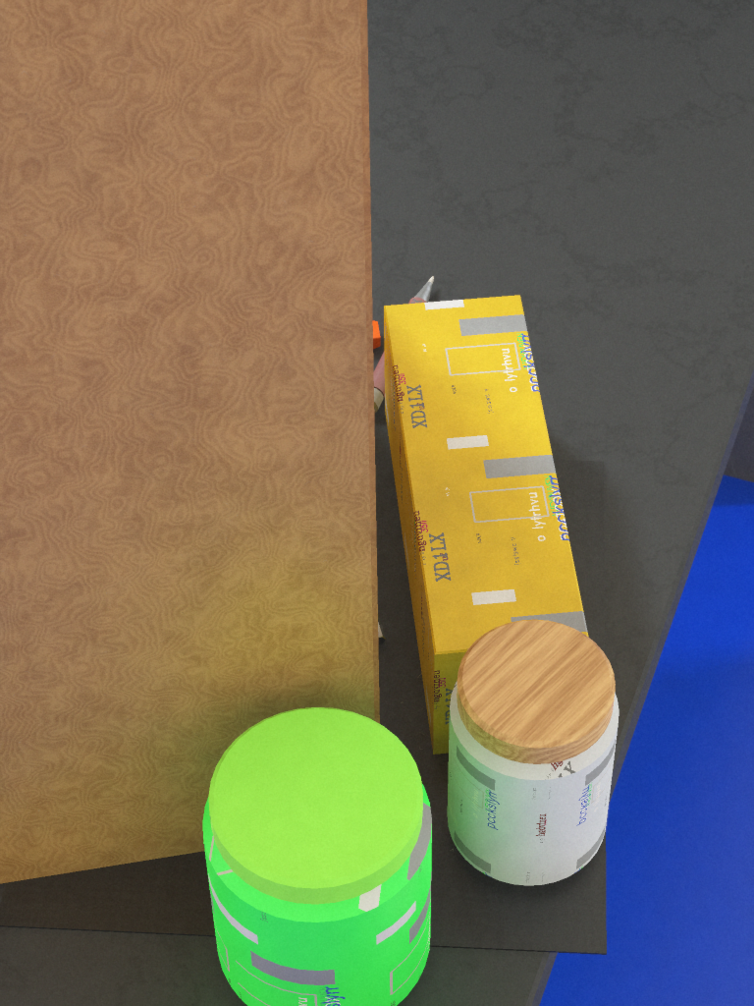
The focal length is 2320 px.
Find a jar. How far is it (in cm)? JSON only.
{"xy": [531, 752], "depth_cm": 88.2}
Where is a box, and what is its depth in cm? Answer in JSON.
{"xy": [472, 483], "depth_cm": 100.3}
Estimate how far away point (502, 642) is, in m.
0.910
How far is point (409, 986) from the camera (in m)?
0.917
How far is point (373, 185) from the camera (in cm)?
123.8
